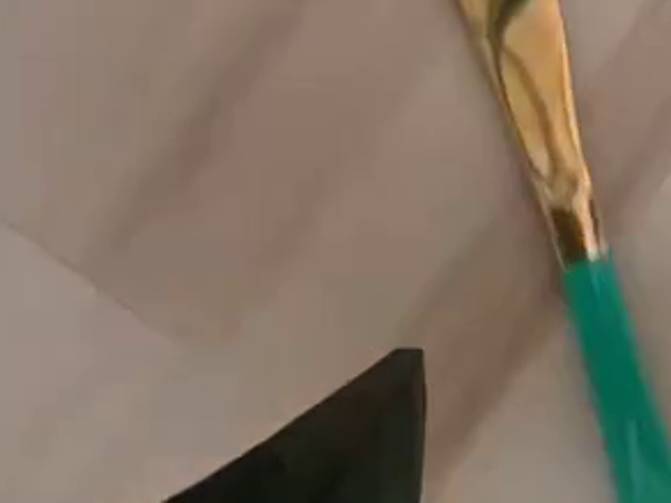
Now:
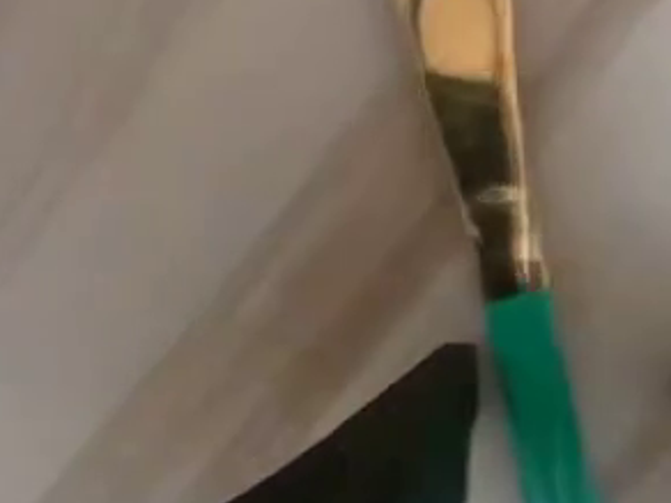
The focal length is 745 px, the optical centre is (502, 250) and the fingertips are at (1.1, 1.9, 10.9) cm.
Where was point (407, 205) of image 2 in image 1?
[522, 282]
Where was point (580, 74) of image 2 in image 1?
[639, 193]
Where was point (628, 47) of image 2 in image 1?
out of view
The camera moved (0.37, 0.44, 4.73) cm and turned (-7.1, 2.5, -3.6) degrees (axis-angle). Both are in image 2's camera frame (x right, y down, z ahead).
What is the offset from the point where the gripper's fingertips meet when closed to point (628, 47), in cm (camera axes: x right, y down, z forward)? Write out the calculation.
Same point in image 1: out of view, so can't triangulate
Depth: about 9.2 cm
Right of the camera = (x - centre x) * depth / focal length = (628 - 502) * 9.2 / 745 = 1.6 cm
Down from the camera = (y - centre y) * depth / focal length = (47 - 250) * 9.2 / 745 = -2.5 cm
Offset = (right, down, depth) - fingertips = (1.6, -2.5, 9.2) - (1.1, 1.9, 10.9) = (0.5, -4.4, -1.7) cm
Would the fingertips close on that exact spot? no
